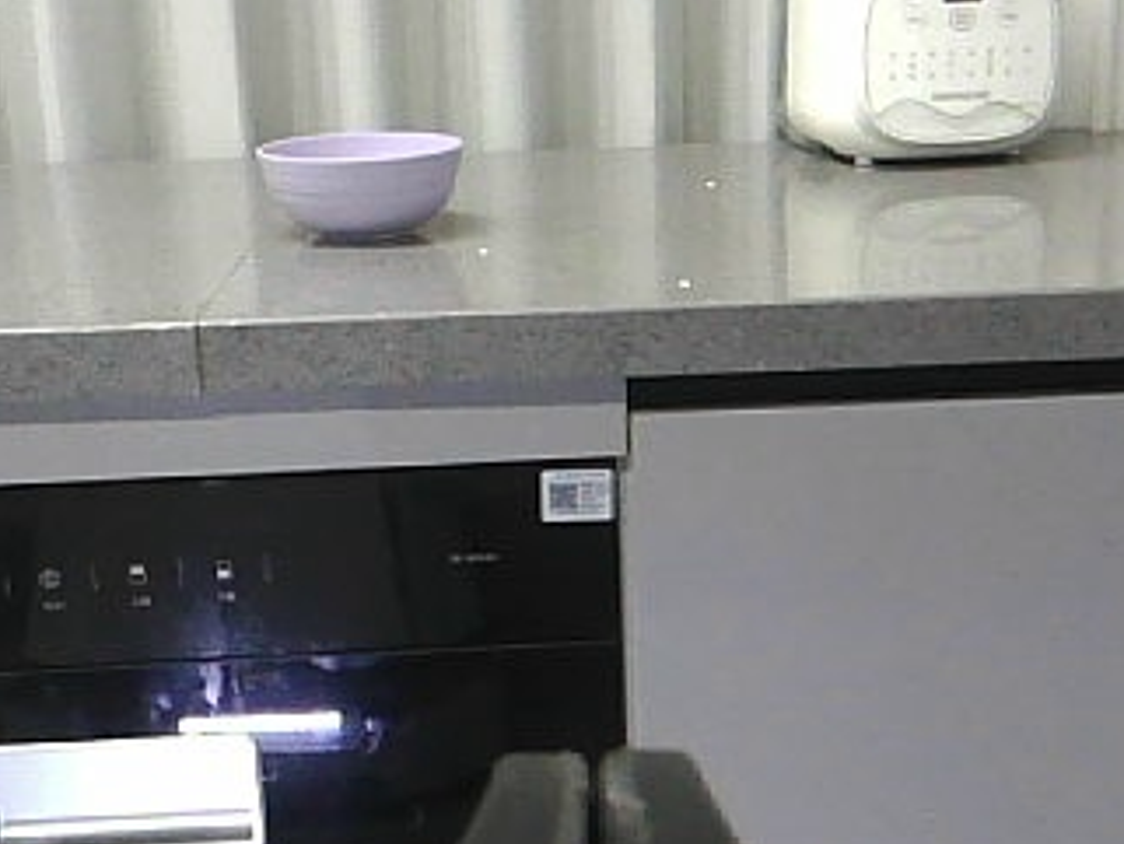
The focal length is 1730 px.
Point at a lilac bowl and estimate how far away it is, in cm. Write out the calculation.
Location: (369, 187)
Edges: (267, 185), (449, 185)
Size in pixels = 449 - 267 = 182 px
True size ≈ 11.6 cm
Depth = focal length · true size / size in pixels = 1730 · 11.6 / 182 = 110.3 cm
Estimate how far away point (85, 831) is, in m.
1.028
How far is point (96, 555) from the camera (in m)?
0.975
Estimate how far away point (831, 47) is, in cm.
136.7
